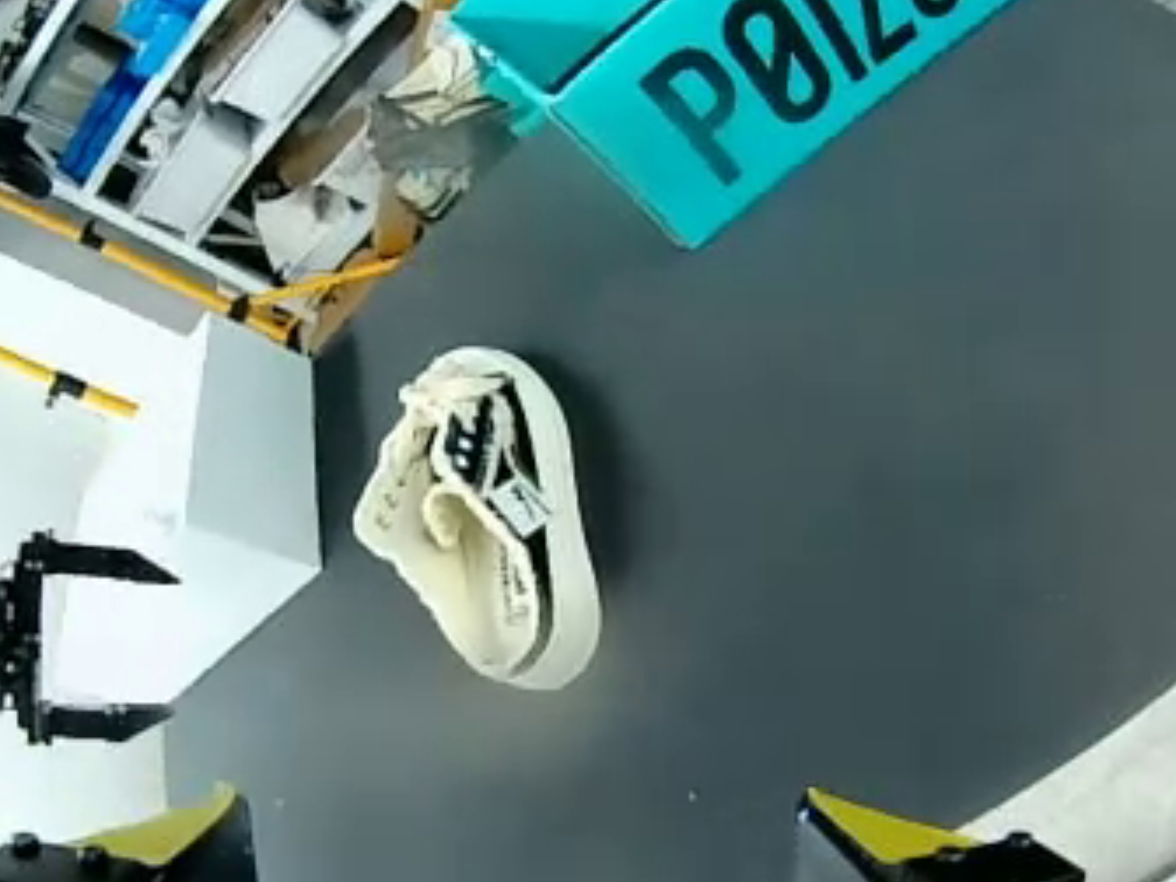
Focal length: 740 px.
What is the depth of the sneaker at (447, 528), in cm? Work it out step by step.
Actual span ≈ 13.2 cm
Endpoints: (364, 544), (578, 505)
Span in the image = √((578 - 364)² + (544 - 505)²) = 218 px
Distance = focal length · actual span / span in the image = 740 · 13.2 / 218 = 44.8 cm
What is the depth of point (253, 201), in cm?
243.9
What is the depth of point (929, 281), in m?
0.344
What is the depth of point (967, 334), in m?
0.323
